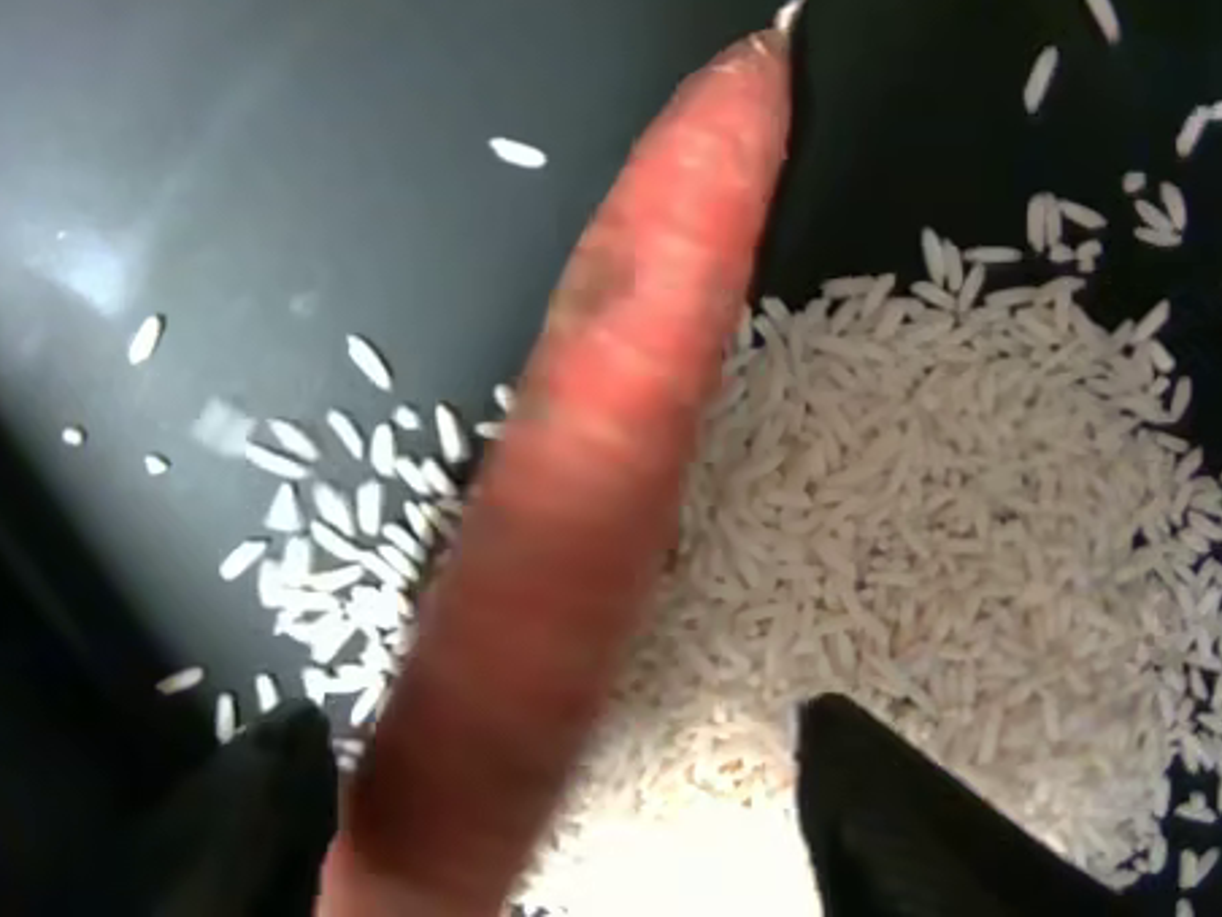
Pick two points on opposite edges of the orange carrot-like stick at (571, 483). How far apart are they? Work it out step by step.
Physical span ~ 2.0 cm
Edge pixels: (490, 450), (678, 527)
Span in the image = sqrt((678 - 490)**2 + (527 - 450)**2) = 203 px
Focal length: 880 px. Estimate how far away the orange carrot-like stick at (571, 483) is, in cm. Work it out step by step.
Depth = focal length * physical span / span in the image = 880 * 2.0 / 203 = 8.7 cm
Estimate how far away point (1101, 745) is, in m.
0.13
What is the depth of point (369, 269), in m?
0.10
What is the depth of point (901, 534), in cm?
11.7
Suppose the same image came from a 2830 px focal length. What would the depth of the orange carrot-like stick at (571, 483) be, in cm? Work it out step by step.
Depth = focal length * physical span / span in the image = 2830 * 2.0 / 203 = 27.9 cm
